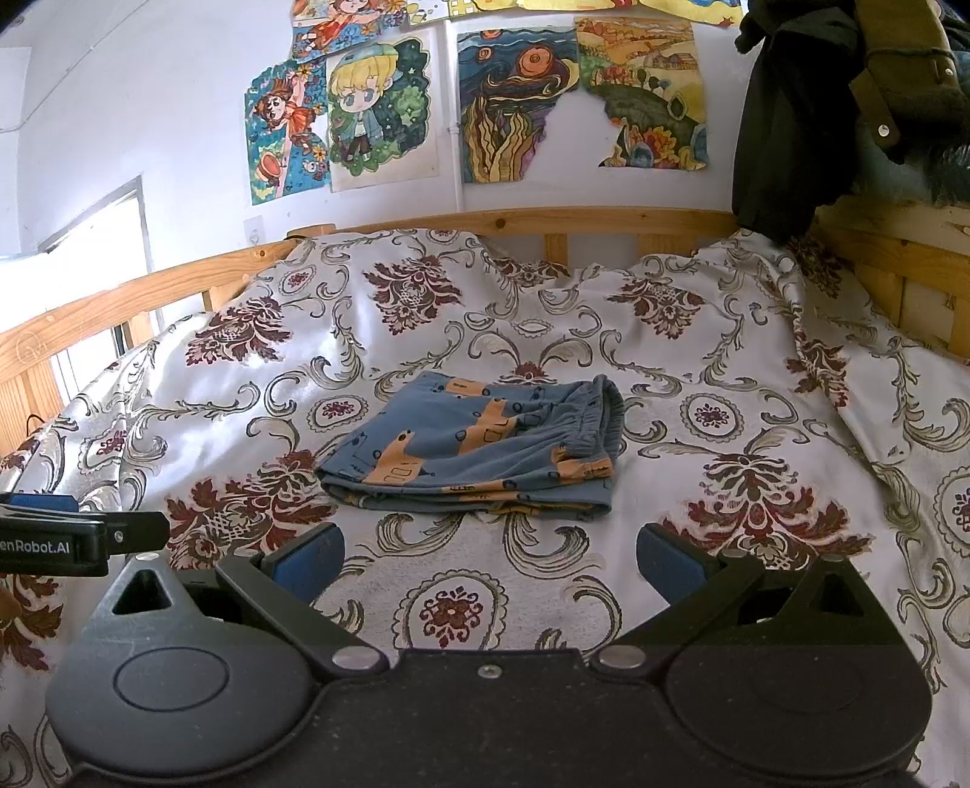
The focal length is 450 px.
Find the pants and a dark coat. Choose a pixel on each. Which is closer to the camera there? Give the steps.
Pants: at (479, 449), depth ≈ 35.8 cm
Dark coat: at (807, 110), depth ≈ 41.7 cm
Compare the depths: 35.8 < 41.7
Closer to the camera: pants
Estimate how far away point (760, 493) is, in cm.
28.7
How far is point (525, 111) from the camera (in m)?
0.80
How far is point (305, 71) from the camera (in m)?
0.80
